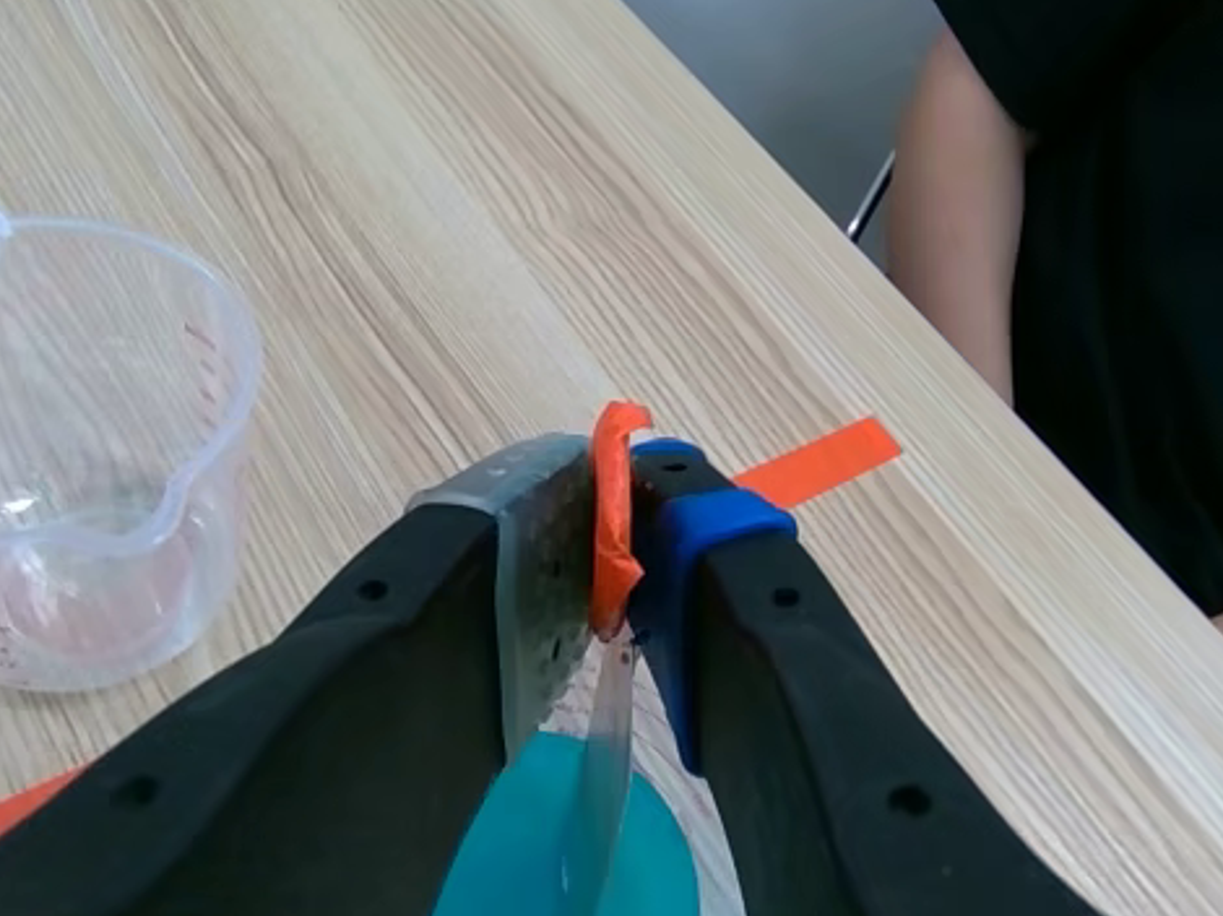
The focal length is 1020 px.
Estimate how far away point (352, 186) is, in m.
0.40
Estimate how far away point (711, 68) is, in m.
0.85
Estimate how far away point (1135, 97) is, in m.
0.55
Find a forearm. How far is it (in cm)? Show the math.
Location: (956, 199)
Edge pixels: (891, 212), (1021, 219)
Size in the image = √((1021 - 891)² + (219 - 212)²) = 130 px
Real size ≈ 7.8 cm
Depth = focal length × real size / size in the image = 1020 × 7.8 / 130 = 61.2 cm
